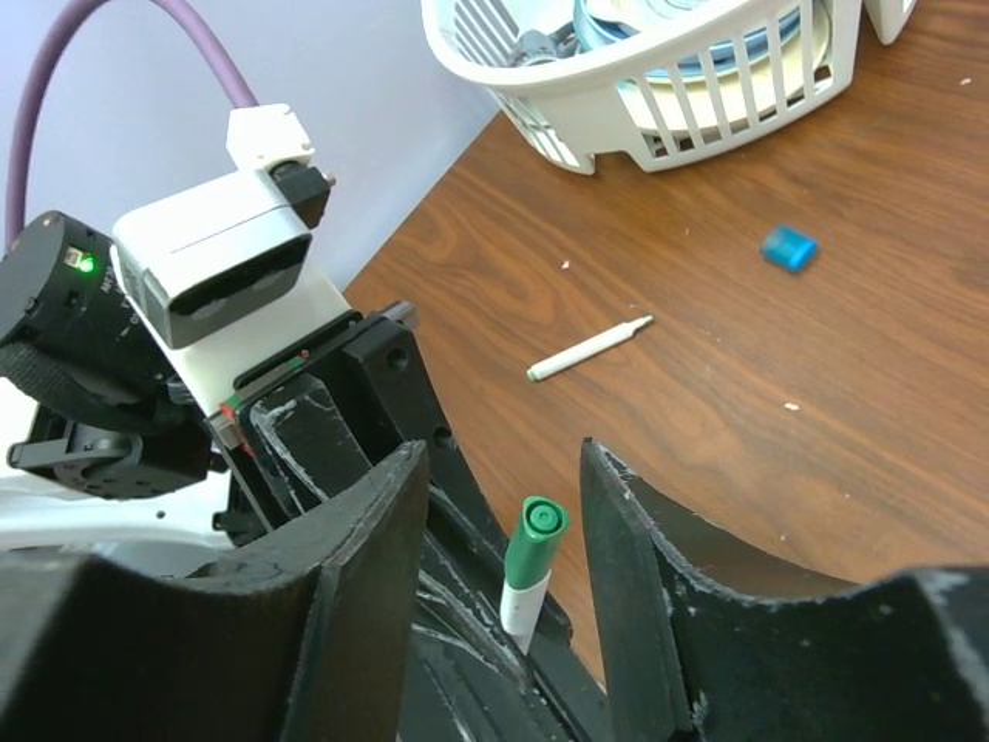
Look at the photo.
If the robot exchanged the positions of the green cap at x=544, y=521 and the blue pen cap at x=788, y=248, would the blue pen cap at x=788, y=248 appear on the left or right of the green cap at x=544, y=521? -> left
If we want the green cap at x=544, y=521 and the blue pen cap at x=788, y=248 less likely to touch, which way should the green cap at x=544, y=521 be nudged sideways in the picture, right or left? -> left
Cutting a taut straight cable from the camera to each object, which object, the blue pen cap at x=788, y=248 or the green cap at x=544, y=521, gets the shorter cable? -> the green cap
